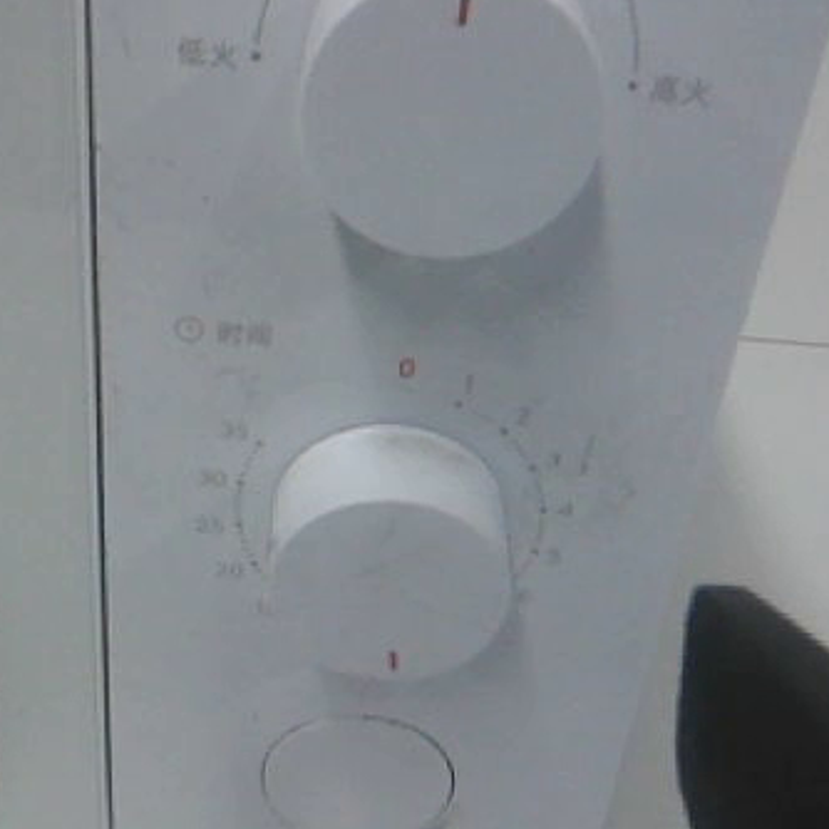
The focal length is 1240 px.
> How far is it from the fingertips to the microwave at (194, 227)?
Around 7.4 cm to the microwave at (194, 227).
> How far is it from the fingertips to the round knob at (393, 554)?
Around 6.0 cm to the round knob at (393, 554).
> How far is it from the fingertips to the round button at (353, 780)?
Around 12.0 cm to the round button at (353, 780).
